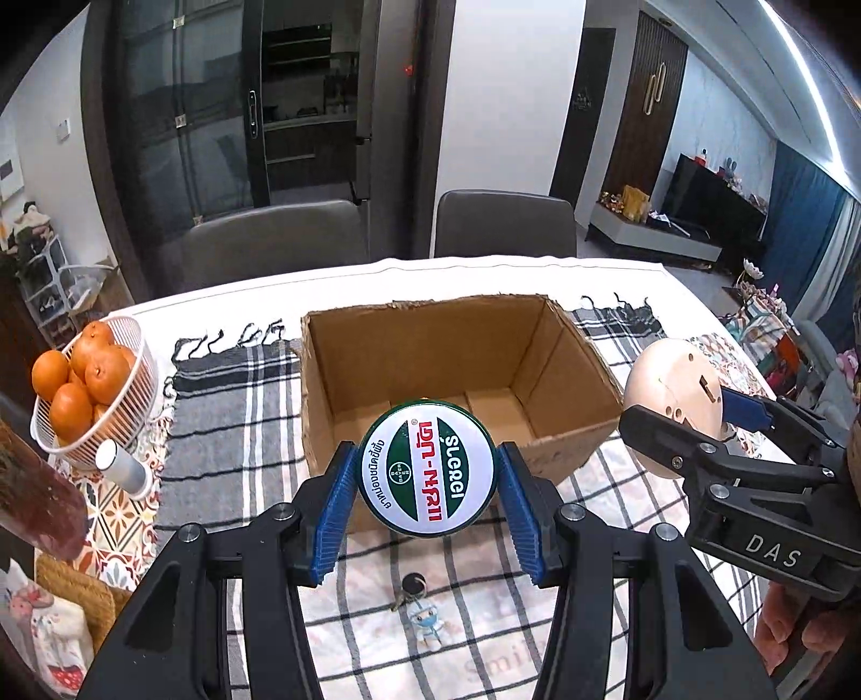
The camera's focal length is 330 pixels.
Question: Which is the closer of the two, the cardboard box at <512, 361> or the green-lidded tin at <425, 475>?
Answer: the green-lidded tin

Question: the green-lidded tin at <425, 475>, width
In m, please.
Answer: around 0.045 m

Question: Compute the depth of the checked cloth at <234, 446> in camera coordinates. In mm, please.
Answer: around 326 mm

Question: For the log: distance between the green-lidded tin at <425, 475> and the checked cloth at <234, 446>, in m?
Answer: around 0.318 m

